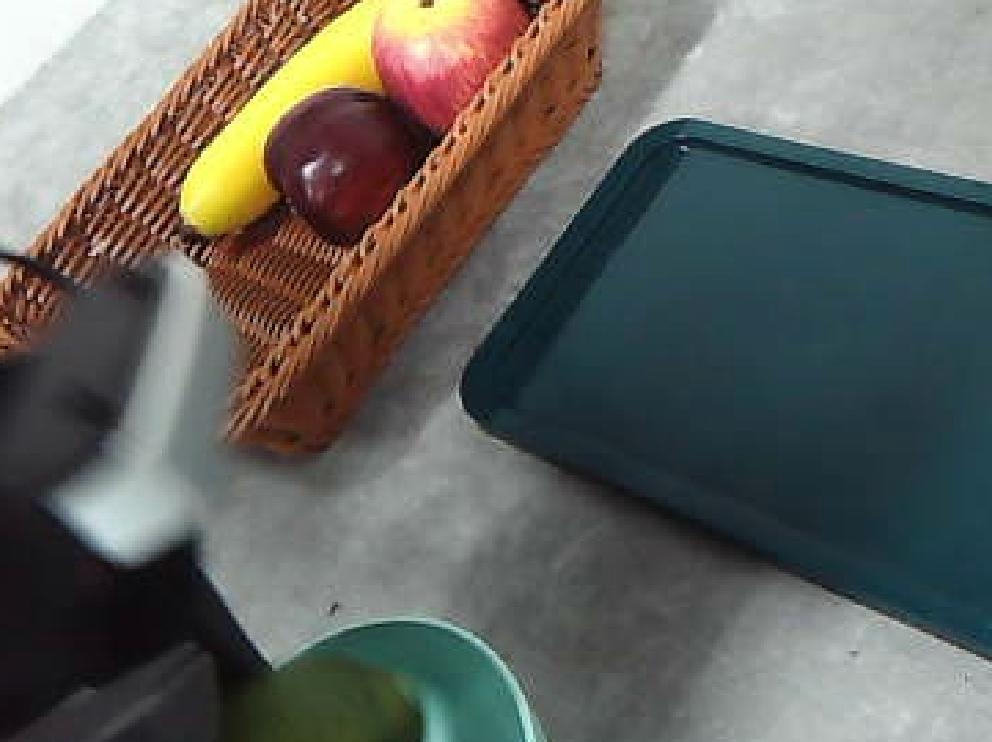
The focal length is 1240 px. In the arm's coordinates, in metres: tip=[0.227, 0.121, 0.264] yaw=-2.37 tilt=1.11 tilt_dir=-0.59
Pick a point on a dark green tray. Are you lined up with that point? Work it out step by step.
Dark green tray: pixel (935, 388)
Where the gripper would land if it went straight down: below the image
Gap right in the image ≈ 0.004 m
Gap up in the image ≈ 0.208 m
Image right, in the arm's axes = (cos(yaw), sin(yaw)) = (cos(-2.37), sin(-2.37)) = (-0.717, -0.697)
Image up, in the arm's axes = (-sin(yaw), cos(yaw)) = (0.697, -0.717)
Move = gap right · image right + gap up · image up = 0.004 · (-0.717, -0.697) + 0.208 · (0.697, -0.717) = (0.142, -0.152) m
Goal = tip + move = (0.227, 0.121) + (0.142, -0.152) = (0.369, -0.031) m
Length of the move = √(0.142² + (-0.152)²) = 0.208 m
Lined up (within 0.02 m)? 0.208 ≥ 0.02, so no
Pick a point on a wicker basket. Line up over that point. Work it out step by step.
Wicker basket: pixel (325, 311)
Where the gripper would land if it went straight down: below the image
Gap right in the image ≈ -0.200 m
Gap up in the image ≈ 0.255 m
Image right, in the arm's axes = (cos(yaw), sin(yaw)) = (cos(-2.37), sin(-2.37)) = (-0.717, -0.697)
Image up, in the arm's axes = (-sin(yaw), cos(yaw)) = (0.697, -0.717)
Move = gap right · image right + gap up · image up = -0.200 · (-0.717, -0.697) + 0.255 · (0.697, -0.717) = (0.321, -0.043) m
Goal = tip + move = (0.227, 0.121) + (0.321, -0.043) = (0.548, 0.078) m
Length of the move = √(0.321² + (-0.043)²) = 0.324 m
Lined up to begin with (within 0.02 m)? 0.324 ≥ 0.02, so no
